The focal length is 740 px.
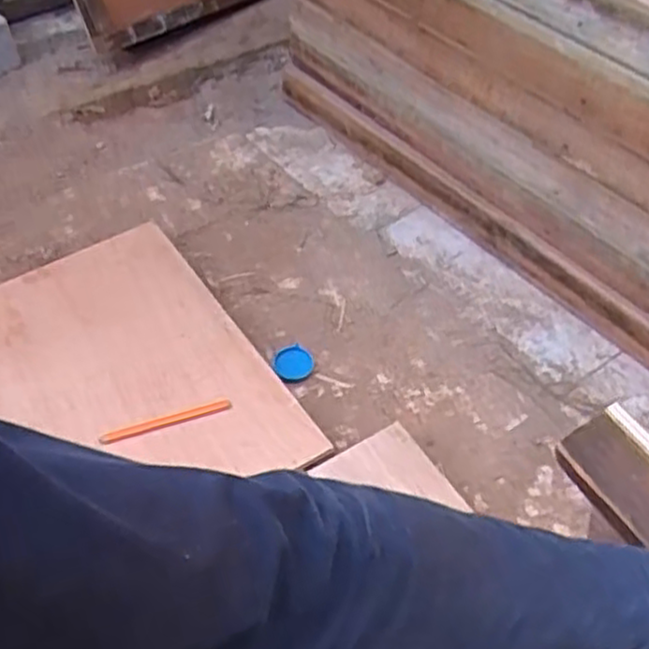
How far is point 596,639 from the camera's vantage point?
0.378 meters

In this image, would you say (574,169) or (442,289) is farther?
(442,289)

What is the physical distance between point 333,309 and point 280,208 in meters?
0.247

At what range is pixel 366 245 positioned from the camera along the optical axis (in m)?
1.202

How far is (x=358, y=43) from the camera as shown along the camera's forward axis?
120.8cm

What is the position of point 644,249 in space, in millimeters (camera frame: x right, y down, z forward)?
(399, -93, 952)

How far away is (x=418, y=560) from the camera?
344 millimetres

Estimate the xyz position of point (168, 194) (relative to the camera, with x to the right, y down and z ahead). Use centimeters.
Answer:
(-27.2, -22.5, 129.4)

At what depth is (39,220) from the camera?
1277mm

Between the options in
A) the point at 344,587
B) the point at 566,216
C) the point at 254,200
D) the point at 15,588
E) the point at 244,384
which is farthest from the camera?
the point at 254,200

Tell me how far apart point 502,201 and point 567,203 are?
0.116m

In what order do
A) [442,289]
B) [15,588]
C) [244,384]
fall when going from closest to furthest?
1. [15,588]
2. [244,384]
3. [442,289]

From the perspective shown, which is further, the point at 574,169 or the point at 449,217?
the point at 449,217

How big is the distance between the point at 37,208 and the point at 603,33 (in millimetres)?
911

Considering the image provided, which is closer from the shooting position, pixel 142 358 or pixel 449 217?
pixel 142 358

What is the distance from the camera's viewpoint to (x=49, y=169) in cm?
130.1

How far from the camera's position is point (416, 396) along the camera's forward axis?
1.010m

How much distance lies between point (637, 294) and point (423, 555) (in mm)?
754

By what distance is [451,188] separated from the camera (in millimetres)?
1216

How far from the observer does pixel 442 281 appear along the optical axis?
1142mm

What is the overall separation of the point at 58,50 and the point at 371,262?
0.975m

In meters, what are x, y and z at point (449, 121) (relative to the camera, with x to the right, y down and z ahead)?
(0.187, -0.306, 1.151)

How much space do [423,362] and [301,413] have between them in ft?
0.716
